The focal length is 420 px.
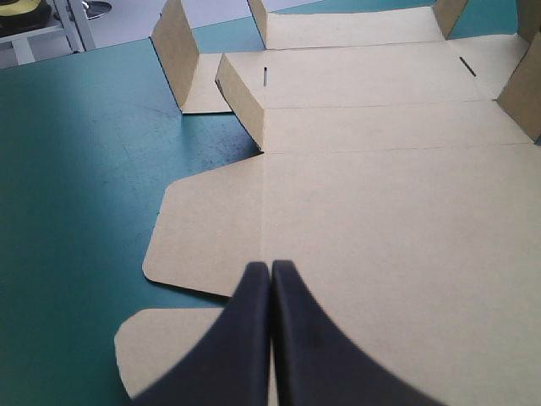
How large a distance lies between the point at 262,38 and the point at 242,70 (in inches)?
3.42

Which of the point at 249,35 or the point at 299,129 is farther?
the point at 249,35

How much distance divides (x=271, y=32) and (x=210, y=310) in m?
0.518

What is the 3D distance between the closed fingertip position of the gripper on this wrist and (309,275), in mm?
207

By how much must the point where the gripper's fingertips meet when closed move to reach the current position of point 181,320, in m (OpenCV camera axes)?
(-0.062, 0.066, 0.178)

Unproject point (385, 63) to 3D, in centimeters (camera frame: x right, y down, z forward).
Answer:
(16.5, -16.5, 58.5)

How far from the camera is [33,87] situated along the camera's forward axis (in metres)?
0.587

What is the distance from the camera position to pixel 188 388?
63 mm

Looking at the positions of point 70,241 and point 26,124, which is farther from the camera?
point 26,124

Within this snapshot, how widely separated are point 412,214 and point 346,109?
18.2cm

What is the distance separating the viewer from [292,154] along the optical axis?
0.439 m

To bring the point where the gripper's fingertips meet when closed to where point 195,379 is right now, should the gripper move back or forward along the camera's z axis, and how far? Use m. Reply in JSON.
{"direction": "back", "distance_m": 0.055}

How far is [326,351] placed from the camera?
7.3 centimetres

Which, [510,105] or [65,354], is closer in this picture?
[65,354]

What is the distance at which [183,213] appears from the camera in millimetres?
381

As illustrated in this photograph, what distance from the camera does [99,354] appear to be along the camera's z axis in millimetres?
283

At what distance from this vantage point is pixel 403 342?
277mm

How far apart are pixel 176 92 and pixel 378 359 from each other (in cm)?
37.5

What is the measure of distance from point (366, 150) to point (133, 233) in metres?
0.243

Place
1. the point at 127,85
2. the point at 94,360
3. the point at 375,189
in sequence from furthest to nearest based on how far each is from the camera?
the point at 127,85 > the point at 375,189 > the point at 94,360

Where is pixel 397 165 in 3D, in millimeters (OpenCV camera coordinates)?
(129, -17, 416)

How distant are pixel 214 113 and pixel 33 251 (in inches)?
9.82

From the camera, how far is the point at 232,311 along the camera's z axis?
89mm

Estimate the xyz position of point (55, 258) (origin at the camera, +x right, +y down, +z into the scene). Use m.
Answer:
(-0.175, 0.063, 0.350)

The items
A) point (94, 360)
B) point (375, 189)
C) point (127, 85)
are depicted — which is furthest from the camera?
point (127, 85)

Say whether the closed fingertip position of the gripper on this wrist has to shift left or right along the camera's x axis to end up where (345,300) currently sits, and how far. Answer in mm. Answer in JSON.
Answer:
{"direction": "right", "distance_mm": 55}

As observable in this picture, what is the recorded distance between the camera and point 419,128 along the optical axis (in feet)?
1.515
